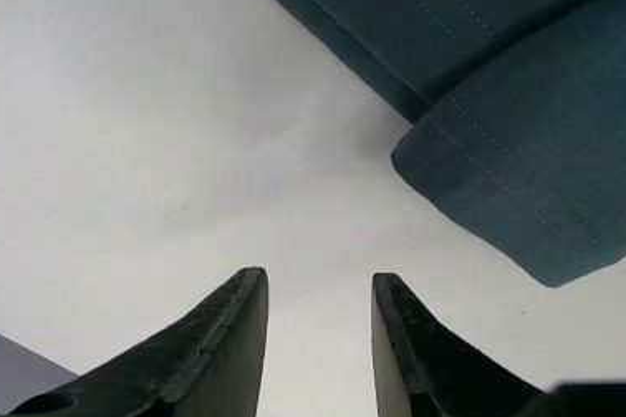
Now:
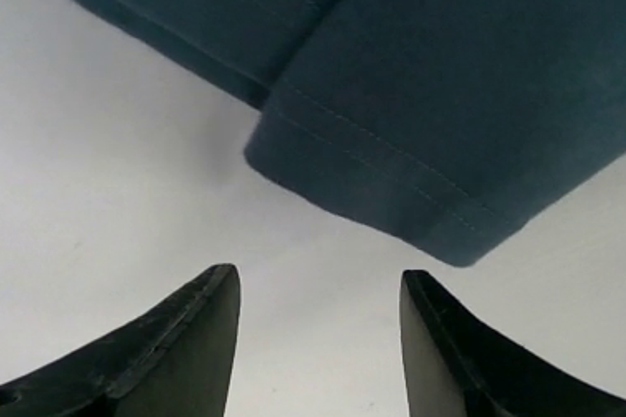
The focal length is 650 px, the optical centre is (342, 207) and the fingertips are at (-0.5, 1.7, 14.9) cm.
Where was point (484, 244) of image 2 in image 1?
[579, 270]
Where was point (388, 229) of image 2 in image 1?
[499, 244]
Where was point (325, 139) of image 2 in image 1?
[473, 158]
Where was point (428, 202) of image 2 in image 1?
[542, 226]
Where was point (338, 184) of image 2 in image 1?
[471, 199]
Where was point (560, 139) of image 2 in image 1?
out of view
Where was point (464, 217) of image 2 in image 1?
[571, 245]
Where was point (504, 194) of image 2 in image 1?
[614, 231]
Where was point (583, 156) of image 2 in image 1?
out of view
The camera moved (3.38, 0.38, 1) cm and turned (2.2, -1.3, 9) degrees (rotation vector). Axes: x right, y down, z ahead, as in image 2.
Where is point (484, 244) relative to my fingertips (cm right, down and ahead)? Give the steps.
Same point in image 1: (579, 270)
Lens distortion: small
Corrected for the turn = (579, 270) rotated by (-2.2, 1.3, -9) degrees = (606, 256)
Parallax in x = 606 - 484 = 122 px
Pixels from centre = 606 - 342 = 264 px
Depth = (focal length * move right - pixels from centre * move ahead) / parallax = (650 * 3.38 - 264 * 1) / 122 = (2197 - 264) / 122 = 1933 / 122 = 15.8 cm
Right of the camera = (x - centre x) * depth / focal length = (484 - 342) * 15.8 / 650 = 3.5 cm
Down from the camera = (y - centre y) * depth / focal length = (244 - 207) * 15.8 / 650 = 0.9 cm
Offset = (right, down, depth) - fingertips = (3.5, 0.9, 15.8) - (-0.5, 1.7, 14.9) = (4.0, -0.8, 0.9) cm
Would closing now pinch that exact spot? maybe
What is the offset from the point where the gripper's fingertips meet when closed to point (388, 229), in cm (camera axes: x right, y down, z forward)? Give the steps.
Same point in image 1: (499, 244)
Lens distortion: small
Corrected for the turn = (499, 244) rotated by (-2.2, 1.3, -9) degrees = (521, 243)
Parallax in x = 521 - 388 = 133 px
Pixels from centre = 521 - 342 = 179 px
Depth = (focal length * move right - pixels from centre * move ahead) / parallax = (650 * 3.38 - 179 * 1) / 133 = (2197 - 179) / 133 = 2018 / 133 = 15.2 cm
Right of the camera = (x - centre x) * depth / focal length = (388 - 342) * 15.2 / 650 = 1.1 cm
Down from the camera = (y - centre y) * depth / focal length = (229 - 207) * 15.2 / 650 = 0.5 cm
Offset = (right, down, depth) - fingertips = (1.1, 0.5, 15.2) - (-0.5, 1.7, 14.9) = (1.6, -1.2, 0.3) cm
Would closing now pinch that exact spot? maybe
